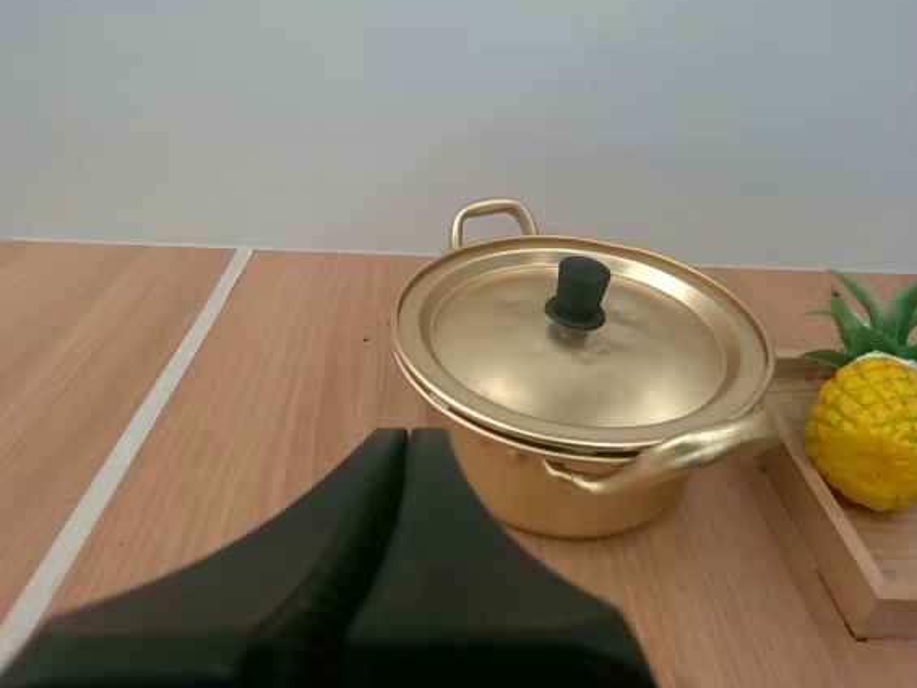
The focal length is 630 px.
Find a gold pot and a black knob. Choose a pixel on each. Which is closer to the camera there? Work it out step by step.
Gold pot: at (589, 399), depth: about 24.5 cm
Black knob: at (576, 292), depth: about 27.3 cm
Comparison: 24.5 < 27.3
Closer: gold pot
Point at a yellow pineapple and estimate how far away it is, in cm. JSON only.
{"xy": [882, 427], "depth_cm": 25.8}
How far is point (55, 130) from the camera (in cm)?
43.3
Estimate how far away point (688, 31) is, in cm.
41.1
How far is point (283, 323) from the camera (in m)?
0.40
